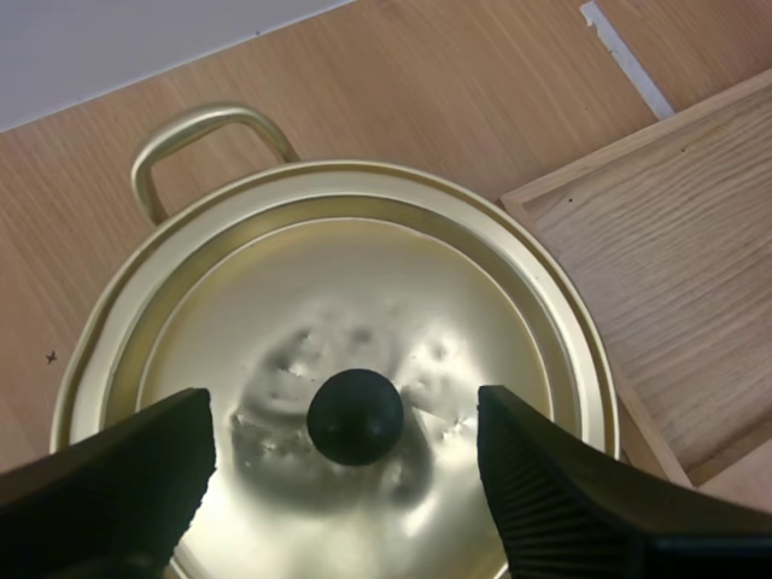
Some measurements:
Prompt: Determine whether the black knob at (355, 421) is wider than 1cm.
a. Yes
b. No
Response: a.

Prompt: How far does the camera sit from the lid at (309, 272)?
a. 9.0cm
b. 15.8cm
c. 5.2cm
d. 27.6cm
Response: b.

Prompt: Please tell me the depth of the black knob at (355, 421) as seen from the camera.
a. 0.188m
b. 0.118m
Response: b.

